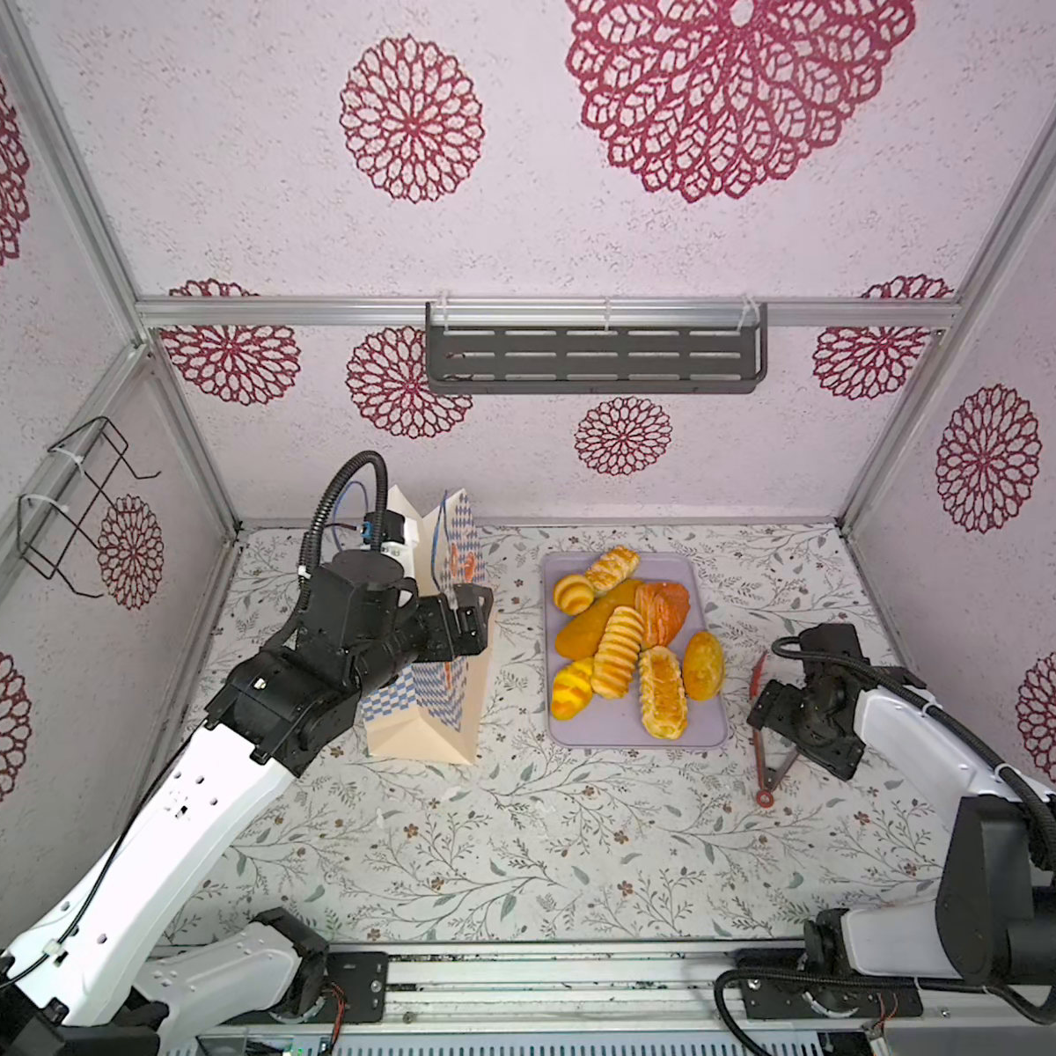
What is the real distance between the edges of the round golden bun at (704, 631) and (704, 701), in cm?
11.2
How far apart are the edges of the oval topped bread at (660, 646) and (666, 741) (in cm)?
14.4
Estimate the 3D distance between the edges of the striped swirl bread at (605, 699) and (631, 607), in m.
0.146
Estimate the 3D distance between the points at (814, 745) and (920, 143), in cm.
75.0
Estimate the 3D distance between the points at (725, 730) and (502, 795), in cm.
34.0
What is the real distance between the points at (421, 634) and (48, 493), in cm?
49.7
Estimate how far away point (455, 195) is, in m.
0.843
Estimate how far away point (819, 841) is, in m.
0.864
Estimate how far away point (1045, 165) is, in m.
0.795
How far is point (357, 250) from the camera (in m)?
0.897
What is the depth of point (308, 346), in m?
1.007
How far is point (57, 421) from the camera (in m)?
0.811
